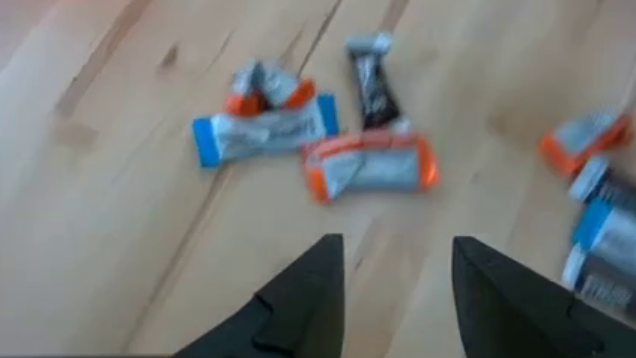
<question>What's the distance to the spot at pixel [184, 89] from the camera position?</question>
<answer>33.4 cm</answer>
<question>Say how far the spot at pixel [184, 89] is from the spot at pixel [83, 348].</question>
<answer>17.0 cm</answer>
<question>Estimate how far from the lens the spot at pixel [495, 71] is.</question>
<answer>34.1 cm</answer>
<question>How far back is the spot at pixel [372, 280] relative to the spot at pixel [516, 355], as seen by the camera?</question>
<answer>23.4 cm</answer>
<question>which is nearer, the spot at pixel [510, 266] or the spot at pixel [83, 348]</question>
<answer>The spot at pixel [510, 266]</answer>
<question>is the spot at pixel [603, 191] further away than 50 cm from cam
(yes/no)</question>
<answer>No</answer>
